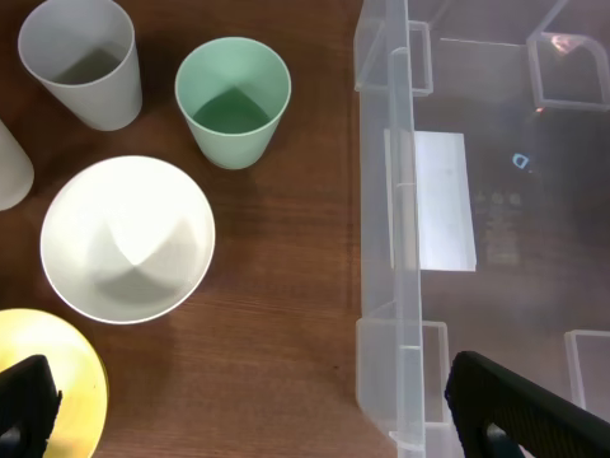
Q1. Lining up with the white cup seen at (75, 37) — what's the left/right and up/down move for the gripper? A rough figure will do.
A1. Left by 14 centimeters / up by 7 centimeters.

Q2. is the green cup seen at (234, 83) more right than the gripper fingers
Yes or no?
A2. No.

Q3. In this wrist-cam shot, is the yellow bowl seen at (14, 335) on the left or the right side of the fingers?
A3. Left.

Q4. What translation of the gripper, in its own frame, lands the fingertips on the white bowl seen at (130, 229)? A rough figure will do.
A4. Left by 10 centimeters / down by 7 centimeters / forward by 23 centimeters.

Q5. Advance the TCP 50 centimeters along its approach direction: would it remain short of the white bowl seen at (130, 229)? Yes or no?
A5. No.

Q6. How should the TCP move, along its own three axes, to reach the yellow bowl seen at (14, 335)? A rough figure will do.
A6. Left by 17 centimeters / down by 12 centimeters / forward by 15 centimeters.

